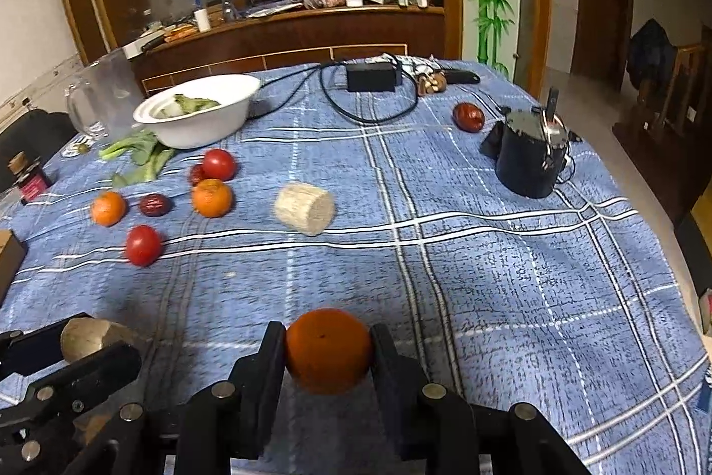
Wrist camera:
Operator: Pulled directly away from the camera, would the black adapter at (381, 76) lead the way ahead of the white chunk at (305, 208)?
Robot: yes
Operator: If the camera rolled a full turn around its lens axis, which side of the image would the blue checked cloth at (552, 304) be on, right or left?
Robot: right
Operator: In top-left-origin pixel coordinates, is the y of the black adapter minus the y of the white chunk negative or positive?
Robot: negative
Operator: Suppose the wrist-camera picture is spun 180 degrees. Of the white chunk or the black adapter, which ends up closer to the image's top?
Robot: the white chunk
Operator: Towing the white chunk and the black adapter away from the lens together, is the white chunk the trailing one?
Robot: yes
